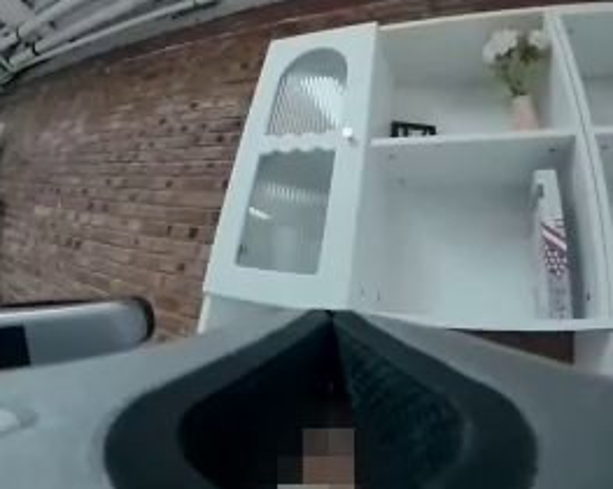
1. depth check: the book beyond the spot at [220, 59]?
no
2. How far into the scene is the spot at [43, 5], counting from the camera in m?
2.22
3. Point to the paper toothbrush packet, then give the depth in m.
not in view
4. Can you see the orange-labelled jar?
no
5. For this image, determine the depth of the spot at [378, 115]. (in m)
0.76
